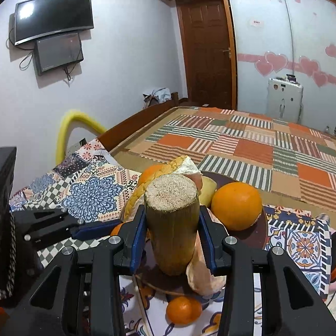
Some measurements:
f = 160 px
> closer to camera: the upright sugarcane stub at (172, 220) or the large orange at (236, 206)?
The upright sugarcane stub.
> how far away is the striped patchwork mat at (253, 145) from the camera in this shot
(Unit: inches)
27.2in.
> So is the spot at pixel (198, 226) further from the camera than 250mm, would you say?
Nope.
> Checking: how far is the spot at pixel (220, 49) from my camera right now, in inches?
73.3in.
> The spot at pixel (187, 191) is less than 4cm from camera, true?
Nope.
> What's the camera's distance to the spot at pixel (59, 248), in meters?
0.190m.
